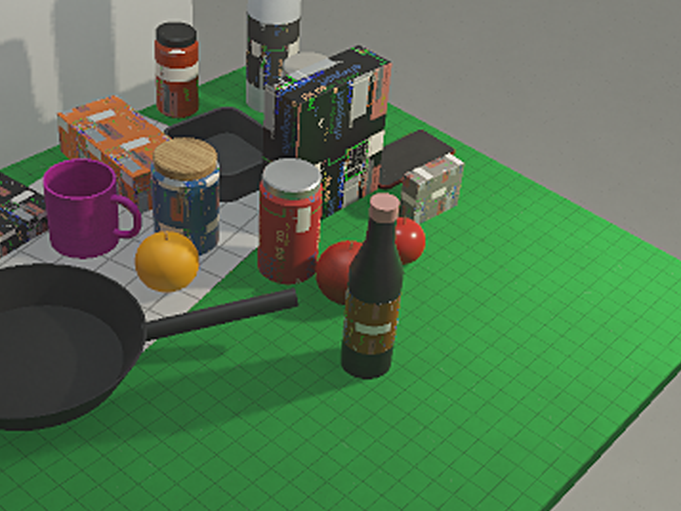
[INFO] the jar seen at (288, 222)/point (351, 195) closer to camera: jar seen at (288, 222)
[INFO] camera range to the mug seen at (86, 216) (meters): 1.33
[INFO] point (288, 136) distance from viewpoint (meters): 1.34
[INFO] estimated 3D distance, the jar seen at (288, 222) to the mug seen at (86, 216) (meters): 0.24
[INFO] point (405, 229) depth estimate (meters): 1.37
[INFO] point (288, 189) z-depth (meters): 1.27
[INFO] measured distance point (288, 136) to point (330, 254) (meters): 0.16
